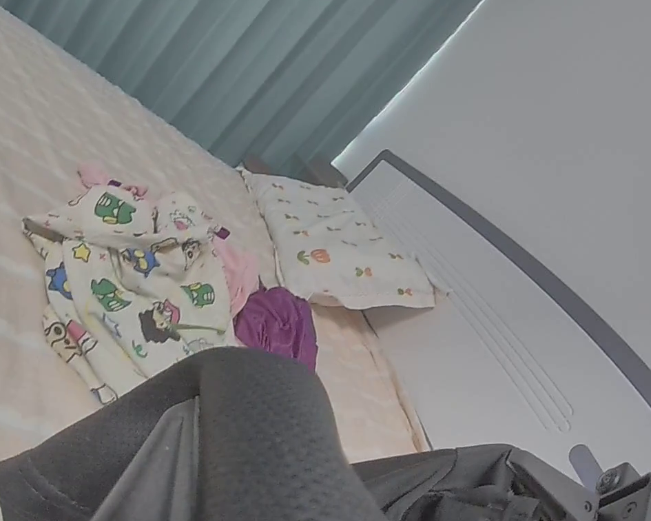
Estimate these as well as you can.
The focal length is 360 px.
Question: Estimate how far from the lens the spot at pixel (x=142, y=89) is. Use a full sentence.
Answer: The z-distance from the camera to the spot at pixel (x=142, y=89) is 128.9 centimetres.

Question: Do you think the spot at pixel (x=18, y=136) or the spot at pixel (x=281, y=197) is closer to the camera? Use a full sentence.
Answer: The nearer to the camera, of the spot at pixel (x=18, y=136) and the spot at pixel (x=281, y=197), is the spot at pixel (x=18, y=136).

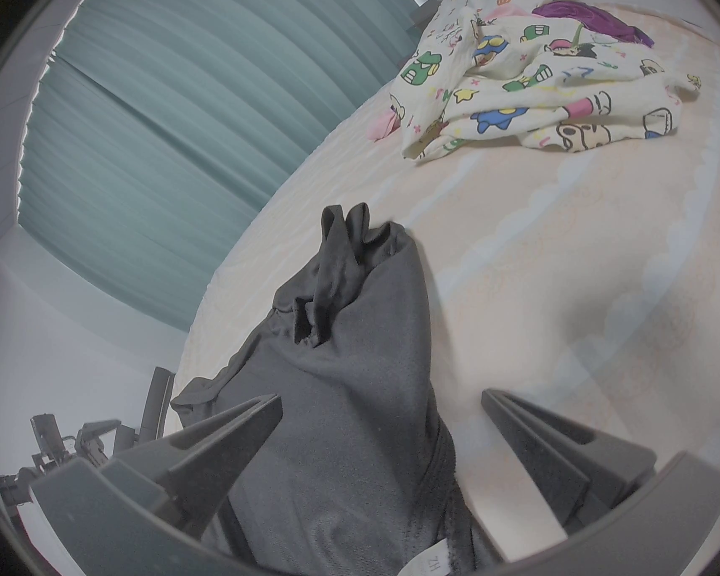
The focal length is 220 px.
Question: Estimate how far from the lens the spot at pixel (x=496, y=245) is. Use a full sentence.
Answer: The z-distance from the camera to the spot at pixel (x=496, y=245) is 10.9 centimetres.

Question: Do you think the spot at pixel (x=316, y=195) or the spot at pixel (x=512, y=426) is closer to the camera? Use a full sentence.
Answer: The nearer to the camera, of the spot at pixel (x=316, y=195) and the spot at pixel (x=512, y=426), is the spot at pixel (x=512, y=426).

